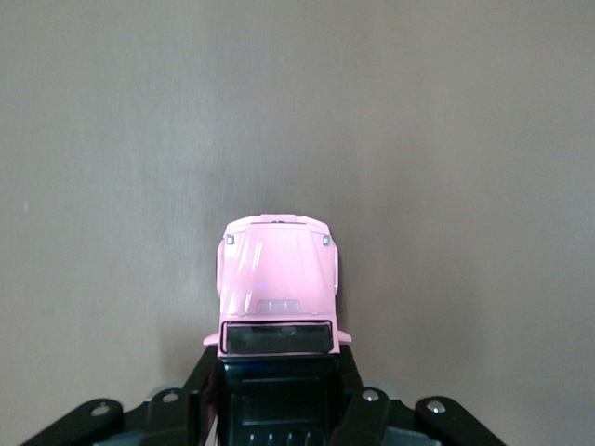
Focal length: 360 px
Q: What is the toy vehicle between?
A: It is between the two black fingers of the gripper.
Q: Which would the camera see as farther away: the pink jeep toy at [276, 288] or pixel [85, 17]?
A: The more distant is pixel [85, 17].
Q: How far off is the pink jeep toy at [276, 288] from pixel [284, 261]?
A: The distance is about 0.4 inches.
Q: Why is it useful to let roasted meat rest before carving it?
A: Resting helps the meat keep more of its juices when it is cut.
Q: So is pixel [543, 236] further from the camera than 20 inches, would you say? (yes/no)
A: No.
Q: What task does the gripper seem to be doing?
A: It seems to be picking up or putting down a toy car.
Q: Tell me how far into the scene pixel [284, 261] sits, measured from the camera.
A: Maybe 5.7 inches.
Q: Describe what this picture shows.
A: A pink toy car with a black roof sits between the black fingers of a gripper, above a plain grey surface.
